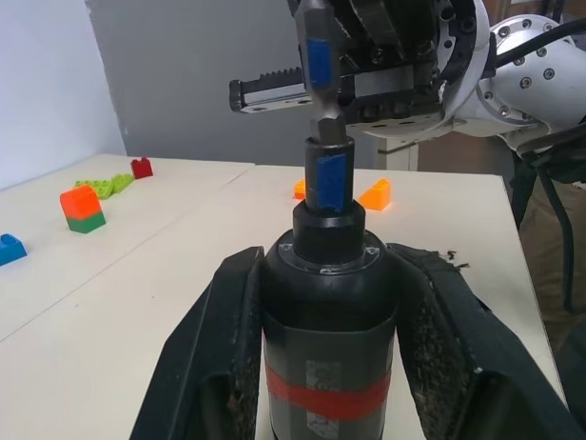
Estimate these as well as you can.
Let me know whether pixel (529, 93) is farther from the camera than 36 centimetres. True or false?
False
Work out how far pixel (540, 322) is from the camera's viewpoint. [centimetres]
26.9 centimetres
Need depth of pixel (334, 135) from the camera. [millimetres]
81 millimetres
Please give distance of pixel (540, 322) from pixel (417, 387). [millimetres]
249 millimetres
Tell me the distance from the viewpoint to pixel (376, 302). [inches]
3.1 inches
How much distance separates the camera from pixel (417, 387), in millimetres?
78 millimetres
